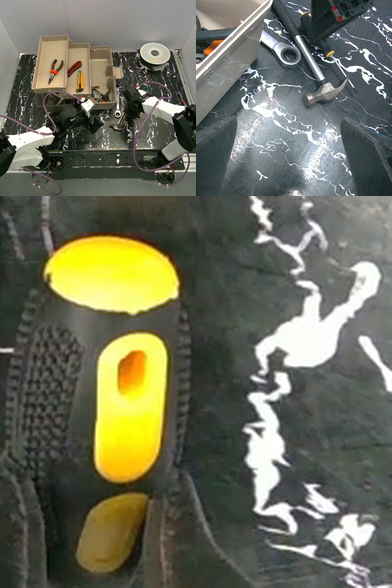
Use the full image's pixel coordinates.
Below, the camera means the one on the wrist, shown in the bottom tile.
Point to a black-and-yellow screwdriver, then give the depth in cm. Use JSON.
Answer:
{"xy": [114, 383], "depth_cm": 11.6}

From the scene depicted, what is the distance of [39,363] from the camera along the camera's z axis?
11.7 cm

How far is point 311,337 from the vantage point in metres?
0.14

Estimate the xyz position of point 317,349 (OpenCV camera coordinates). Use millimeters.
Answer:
(19, -7, 141)

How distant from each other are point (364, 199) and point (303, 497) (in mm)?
54

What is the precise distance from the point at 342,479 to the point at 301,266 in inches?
1.58

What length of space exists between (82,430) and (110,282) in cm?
2.0

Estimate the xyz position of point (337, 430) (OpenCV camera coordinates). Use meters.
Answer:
(0.023, 0.006, 0.148)

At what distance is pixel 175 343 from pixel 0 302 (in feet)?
0.11

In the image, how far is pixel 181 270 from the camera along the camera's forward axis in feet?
0.44

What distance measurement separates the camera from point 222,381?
14.5 cm

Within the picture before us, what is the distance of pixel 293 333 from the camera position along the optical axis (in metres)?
0.14

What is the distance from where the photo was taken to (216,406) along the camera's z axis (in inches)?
5.79

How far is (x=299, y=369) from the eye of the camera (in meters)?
0.14

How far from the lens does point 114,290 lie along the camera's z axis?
0.373 ft

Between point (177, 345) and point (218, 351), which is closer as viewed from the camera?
point (177, 345)
